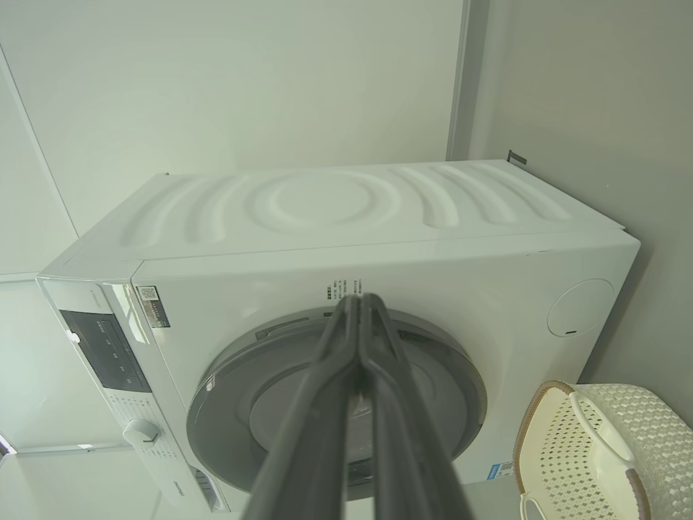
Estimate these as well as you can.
**Question:** Say the depth of point [520, 342].
**Answer:** 53.6 centimetres

**Question:** What distance separates point [115, 114] from the camera?
**Answer:** 89.7 centimetres

**Question:** Which one is more in the foreground, point [625, 175] or point [266, 288]?
**Answer:** point [266, 288]

**Question:** How much distance separates the camera from point [29, 448]?
**Answer:** 142.5 centimetres

**Question:** How far apart are point [440, 300] and point [520, 342] in real space, point to point?
**Answer:** 16.7 centimetres

**Question:** the depth at point [440, 300]?
**Answer:** 47.7 centimetres

